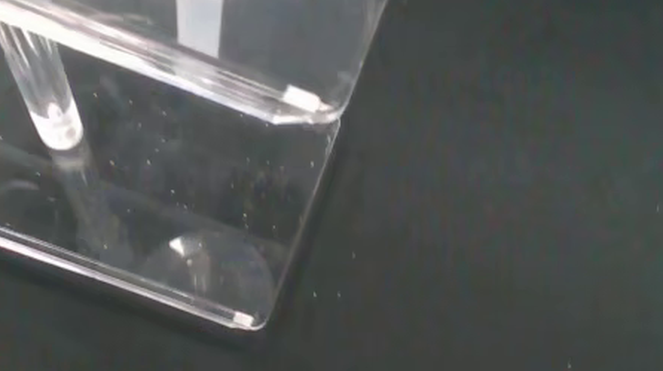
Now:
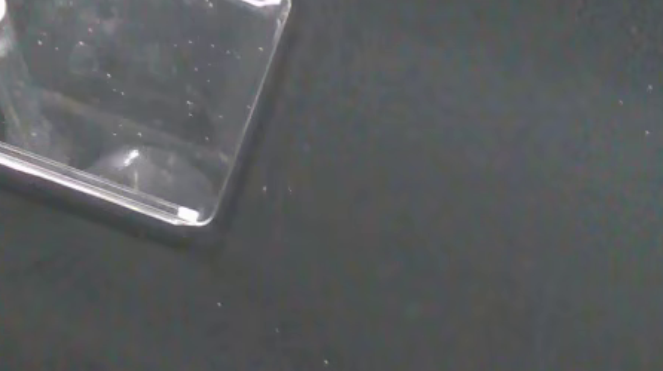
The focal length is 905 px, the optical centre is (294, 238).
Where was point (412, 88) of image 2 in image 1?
[454, 198]
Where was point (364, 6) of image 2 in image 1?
[409, 122]
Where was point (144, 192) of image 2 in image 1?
[203, 297]
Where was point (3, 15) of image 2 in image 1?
[80, 139]
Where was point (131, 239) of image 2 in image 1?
[190, 342]
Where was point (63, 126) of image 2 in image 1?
[130, 237]
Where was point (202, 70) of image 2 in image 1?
[258, 184]
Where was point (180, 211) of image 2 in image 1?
[236, 316]
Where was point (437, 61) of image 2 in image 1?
[478, 172]
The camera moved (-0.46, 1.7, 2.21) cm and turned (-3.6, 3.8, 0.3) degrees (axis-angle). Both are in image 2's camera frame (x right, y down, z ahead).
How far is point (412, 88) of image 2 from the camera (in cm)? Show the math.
In image 1: (454, 198)
Lens distortion: small
Without the rotation = (454, 198) rotated by (3.6, -3.8, -0.3) degrees = (393, 141)
Parallax in y = 141 - 88 = 53 px
Pixels from centre = 141 - 238 = -97 px
Depth = (focal length * move down - pixels from centre * move ahead) / parallax = (905 * 1.7 - (-97) * 2.21) / 53 = (1538.5 - (-214.37)) / 53 = 1752.87 / 53 = 33.1 cm
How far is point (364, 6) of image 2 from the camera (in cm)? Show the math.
In image 1: (409, 122)
Lens distortion: small
Without the rotation = (409, 122) rotated by (3.6, -3.8, -0.3) degrees = (349, 64)
Parallax in y = 64 - 6 = 58 px
Pixels from centre = 64 - 238 = -174 px
Depth = (focal length * move down - pixels from centre * move ahead) / parallax = (905 * 1.7 - (-174) * 2.21) / 58 = (1538.5 - (-384.54)) / 58 = 1923.04 / 58 = 33.2 cm
